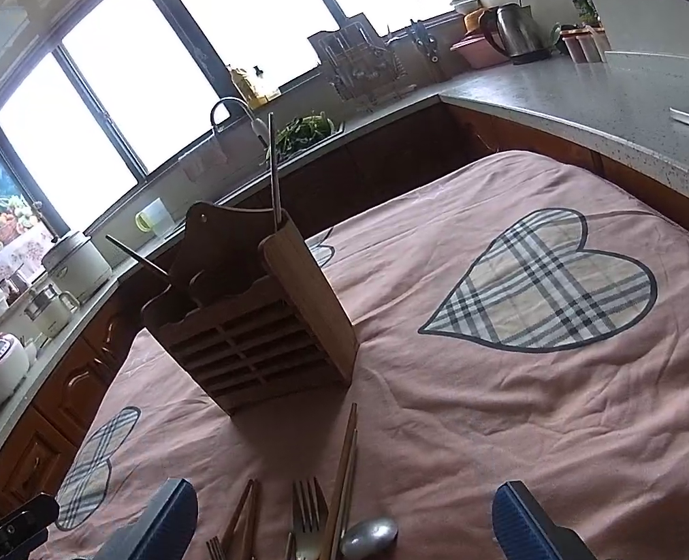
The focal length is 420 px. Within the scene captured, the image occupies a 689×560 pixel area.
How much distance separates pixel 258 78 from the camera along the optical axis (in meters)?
1.80

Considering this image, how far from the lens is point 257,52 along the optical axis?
1.86 m

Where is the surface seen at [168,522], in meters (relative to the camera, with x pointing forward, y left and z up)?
(0.087, 0.046, -0.060)

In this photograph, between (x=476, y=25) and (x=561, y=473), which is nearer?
(x=561, y=473)

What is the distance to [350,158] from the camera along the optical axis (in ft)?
4.54

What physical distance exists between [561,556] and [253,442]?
0.996 feet

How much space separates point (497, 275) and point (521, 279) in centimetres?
2.8

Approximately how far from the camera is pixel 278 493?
0.27 meters

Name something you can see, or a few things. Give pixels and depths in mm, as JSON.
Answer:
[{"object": "spoon", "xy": [369, 537], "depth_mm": 199}]

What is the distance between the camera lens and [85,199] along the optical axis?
217.5 centimetres

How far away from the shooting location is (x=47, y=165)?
205.1 centimetres

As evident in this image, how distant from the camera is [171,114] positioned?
2.00 meters

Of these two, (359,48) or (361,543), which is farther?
(359,48)

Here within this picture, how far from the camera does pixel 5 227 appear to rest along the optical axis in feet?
5.87

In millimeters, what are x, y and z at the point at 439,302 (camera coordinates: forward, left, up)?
(375, -86, -19)

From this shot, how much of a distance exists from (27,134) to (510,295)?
2807 mm

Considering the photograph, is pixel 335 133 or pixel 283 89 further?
pixel 283 89

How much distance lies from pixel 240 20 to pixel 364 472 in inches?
86.43
